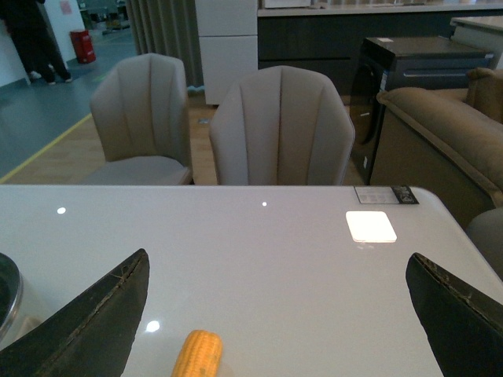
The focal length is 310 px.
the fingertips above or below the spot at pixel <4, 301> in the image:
above
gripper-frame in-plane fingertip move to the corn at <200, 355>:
left: 0.069 metres, down: 0.280 metres
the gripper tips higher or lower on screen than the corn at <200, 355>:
higher
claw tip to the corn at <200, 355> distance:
0.322 metres
